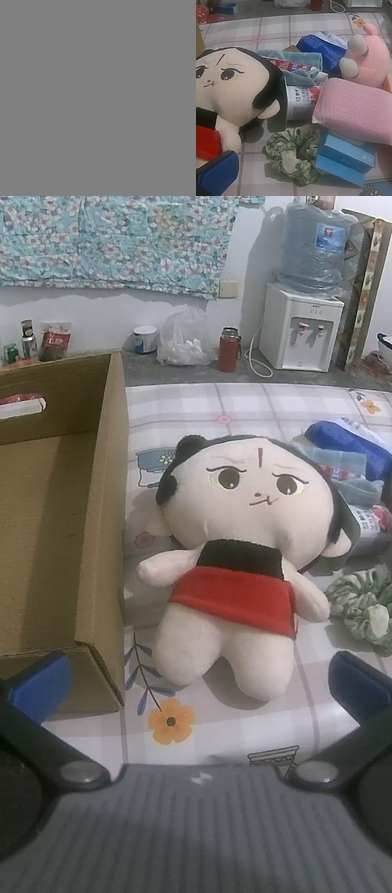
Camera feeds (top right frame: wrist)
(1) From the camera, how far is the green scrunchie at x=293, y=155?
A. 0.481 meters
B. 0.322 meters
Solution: B
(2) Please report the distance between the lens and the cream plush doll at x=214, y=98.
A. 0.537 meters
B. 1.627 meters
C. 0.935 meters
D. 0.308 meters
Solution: D
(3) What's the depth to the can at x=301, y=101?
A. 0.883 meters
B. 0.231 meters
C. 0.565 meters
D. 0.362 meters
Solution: D
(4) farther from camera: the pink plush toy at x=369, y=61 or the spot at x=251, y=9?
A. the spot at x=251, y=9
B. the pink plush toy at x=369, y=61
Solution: A
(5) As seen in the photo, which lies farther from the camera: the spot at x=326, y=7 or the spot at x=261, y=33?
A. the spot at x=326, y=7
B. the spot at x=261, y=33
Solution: A
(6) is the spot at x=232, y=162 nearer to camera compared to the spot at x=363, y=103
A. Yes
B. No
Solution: A
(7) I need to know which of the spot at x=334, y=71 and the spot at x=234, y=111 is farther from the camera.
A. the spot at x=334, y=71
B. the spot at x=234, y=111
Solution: A
